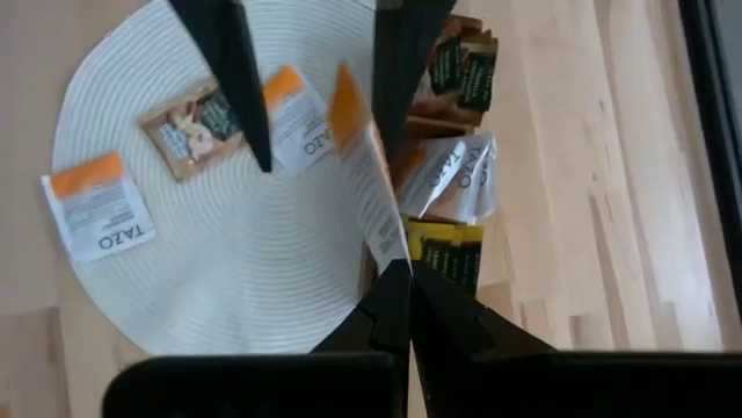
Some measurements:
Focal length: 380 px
- line length the brownish packet located at [191, 128] to the white packet located at [297, 108] (millimetres): 92
- estimated depth of the white packet located at [297, 108] (millimetres): 335
- the orange-and-white packet located at [99, 209] width estimate (millimetres): 69
- the brownish packet located at [191, 128] z distance from camera (millimetres): 323
